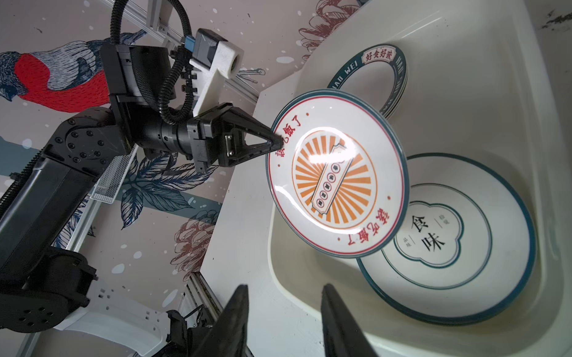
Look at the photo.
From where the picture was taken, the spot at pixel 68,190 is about 25.7 cm away.
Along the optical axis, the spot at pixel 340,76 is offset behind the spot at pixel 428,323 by 22.5 cm.
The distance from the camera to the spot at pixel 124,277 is 68.5 cm.
